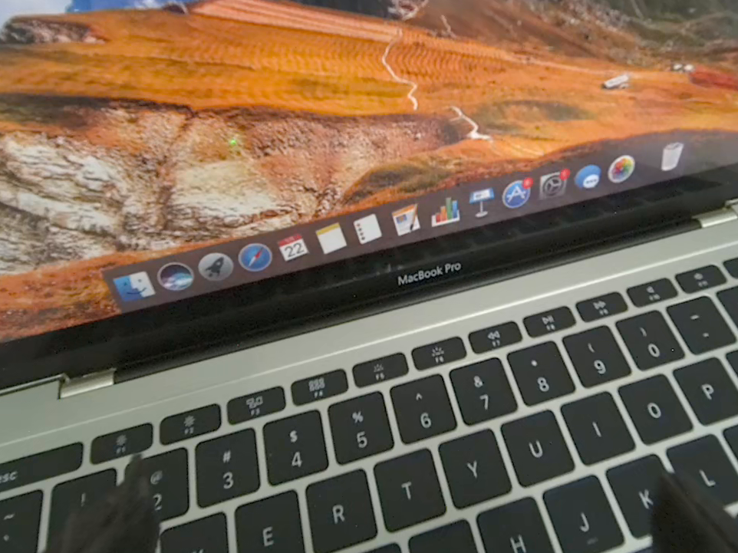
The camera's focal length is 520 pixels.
With the gripper as reference, the silver laptop sits to the left.
To point right at the silver laptop, the image-frame shift for the gripper is up.
The axial distance from the jaws to the silver laptop is 0.07 m.
